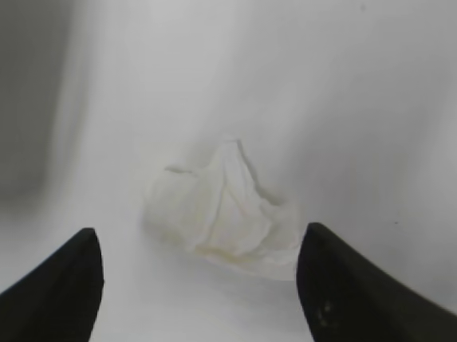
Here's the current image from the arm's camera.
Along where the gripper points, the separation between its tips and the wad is 4 centimeters.
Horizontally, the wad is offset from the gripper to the right.
